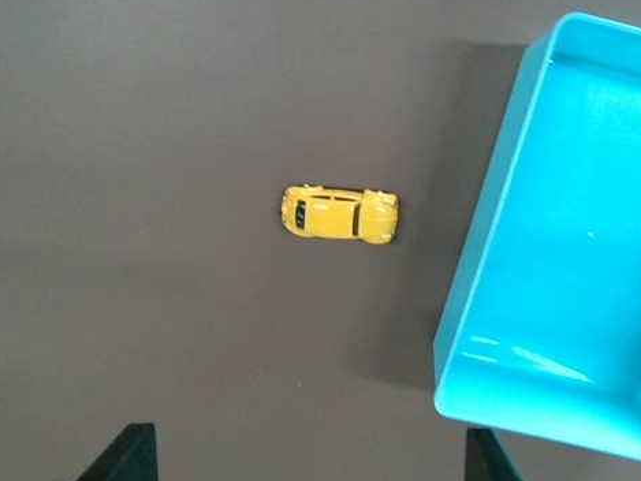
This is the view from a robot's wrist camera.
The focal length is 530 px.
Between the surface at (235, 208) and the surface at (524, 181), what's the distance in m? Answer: 0.269 m
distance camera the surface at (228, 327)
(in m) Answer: 0.537 m
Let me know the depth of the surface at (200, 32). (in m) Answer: 0.465 m
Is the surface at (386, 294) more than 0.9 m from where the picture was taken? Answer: No
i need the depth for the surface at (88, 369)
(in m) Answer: 0.562 m
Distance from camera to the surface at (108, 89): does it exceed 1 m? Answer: No
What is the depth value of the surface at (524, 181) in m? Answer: 0.477 m
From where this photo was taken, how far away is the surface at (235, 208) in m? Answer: 0.504 m
